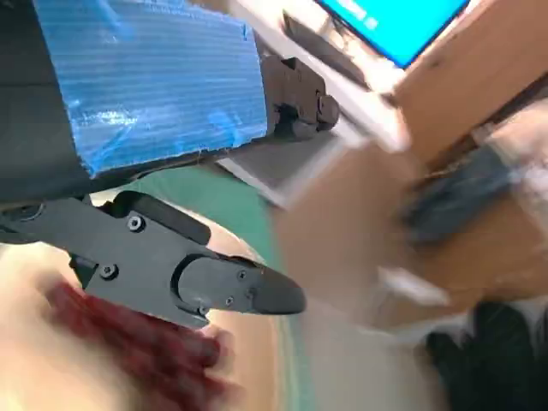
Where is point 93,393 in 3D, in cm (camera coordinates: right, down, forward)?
(-13.1, 13.6, 24.3)

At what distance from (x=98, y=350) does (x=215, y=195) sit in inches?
9.46

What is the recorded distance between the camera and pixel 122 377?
0.855ft

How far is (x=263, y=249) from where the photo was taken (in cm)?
45.2

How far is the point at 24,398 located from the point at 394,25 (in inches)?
41.11

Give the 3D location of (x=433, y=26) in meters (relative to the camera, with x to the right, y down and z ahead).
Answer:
(0.425, -0.478, 0.878)

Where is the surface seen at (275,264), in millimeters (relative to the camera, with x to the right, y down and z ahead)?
(3, 75, 449)

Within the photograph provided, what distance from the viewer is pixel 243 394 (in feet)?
0.970

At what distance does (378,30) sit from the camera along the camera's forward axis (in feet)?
3.013

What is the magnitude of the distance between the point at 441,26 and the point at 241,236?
0.830 meters

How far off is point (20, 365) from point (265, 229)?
312 millimetres

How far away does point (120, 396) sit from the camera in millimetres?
252

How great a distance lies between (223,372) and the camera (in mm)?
318

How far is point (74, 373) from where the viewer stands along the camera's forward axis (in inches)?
9.56

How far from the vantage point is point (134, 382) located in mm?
262

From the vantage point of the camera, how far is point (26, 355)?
0.230 m

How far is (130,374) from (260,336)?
119 mm
